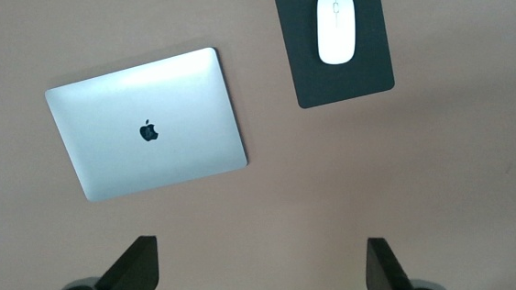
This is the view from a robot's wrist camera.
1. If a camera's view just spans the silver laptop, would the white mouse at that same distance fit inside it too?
Yes.
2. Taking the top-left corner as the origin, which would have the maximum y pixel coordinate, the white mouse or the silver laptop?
The silver laptop.
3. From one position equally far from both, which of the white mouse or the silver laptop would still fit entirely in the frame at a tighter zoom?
The white mouse.
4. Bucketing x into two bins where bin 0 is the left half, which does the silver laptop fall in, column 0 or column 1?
Column 0.
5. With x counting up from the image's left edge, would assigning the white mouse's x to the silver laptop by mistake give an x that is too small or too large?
Too large.
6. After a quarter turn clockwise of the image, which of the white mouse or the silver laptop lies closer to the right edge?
The white mouse.
